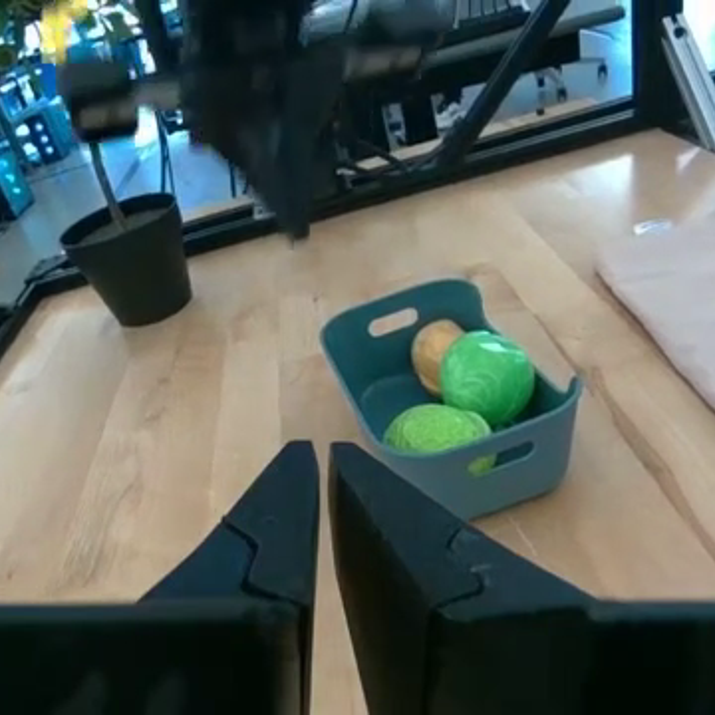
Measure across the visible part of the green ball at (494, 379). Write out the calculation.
Actual span ≈ 4.9 cm
Edges: (446, 356), (529, 397)
Apparent span = √((529 − 446)² + (397 − 356)²) = 93 px
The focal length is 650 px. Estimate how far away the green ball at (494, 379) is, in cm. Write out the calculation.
Distance from the camera = focal length × actual span ÷ apparent span = 650 × 4.9 ÷ 93 = 34.2 cm
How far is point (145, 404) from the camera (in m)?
0.515
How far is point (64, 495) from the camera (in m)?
0.444
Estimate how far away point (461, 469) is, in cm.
29.7
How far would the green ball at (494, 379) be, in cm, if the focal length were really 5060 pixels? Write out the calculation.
Distance from the camera = focal length × actual span ÷ apparent span = 5060 × 4.9 ÷ 93 = 266.6 cm
